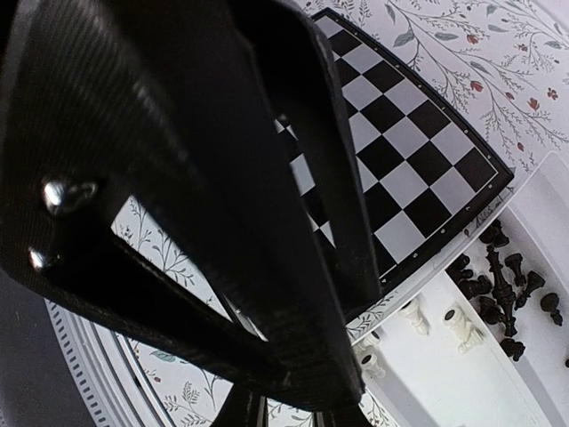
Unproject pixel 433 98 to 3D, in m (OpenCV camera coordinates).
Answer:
(0.142, -0.109, 0.254)

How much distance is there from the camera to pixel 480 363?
0.207 metres

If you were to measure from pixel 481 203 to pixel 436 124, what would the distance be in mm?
83

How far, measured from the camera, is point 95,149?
2.5cm

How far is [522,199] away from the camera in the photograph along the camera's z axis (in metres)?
0.228

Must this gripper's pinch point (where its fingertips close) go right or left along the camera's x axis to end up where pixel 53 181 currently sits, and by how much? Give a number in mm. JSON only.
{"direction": "left", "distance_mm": 31}

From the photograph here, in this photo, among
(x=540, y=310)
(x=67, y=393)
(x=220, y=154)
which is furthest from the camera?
(x=67, y=393)

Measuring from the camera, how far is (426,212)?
23.5cm

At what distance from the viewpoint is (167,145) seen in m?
0.025

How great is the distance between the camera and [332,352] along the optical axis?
4.4 centimetres

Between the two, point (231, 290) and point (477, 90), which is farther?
point (477, 90)

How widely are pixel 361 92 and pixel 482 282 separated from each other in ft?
0.675

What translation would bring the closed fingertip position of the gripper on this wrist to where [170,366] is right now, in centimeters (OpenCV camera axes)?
(-12.1, 10.7, 17.8)

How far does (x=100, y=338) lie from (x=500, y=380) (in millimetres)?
428

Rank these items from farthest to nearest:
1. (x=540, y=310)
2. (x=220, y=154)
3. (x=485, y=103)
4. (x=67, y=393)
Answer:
(x=67, y=393) → (x=485, y=103) → (x=540, y=310) → (x=220, y=154)

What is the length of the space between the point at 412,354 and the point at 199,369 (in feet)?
0.656

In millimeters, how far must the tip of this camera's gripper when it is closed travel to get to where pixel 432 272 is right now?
173

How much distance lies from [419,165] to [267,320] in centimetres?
24.3

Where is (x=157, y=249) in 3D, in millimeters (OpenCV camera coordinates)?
(-136, 40, 302)

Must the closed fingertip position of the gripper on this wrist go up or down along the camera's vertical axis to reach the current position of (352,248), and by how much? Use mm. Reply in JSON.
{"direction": "up", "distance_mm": 42}

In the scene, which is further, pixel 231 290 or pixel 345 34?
pixel 345 34

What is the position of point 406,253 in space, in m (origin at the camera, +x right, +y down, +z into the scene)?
(0.098, 0.034, 0.232)

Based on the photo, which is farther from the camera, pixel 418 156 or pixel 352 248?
pixel 418 156

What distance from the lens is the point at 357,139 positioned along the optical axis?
0.262 metres

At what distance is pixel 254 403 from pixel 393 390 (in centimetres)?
21.5

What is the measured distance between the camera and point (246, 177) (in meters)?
0.030

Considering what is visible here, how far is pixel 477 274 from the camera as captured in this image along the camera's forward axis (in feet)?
0.739
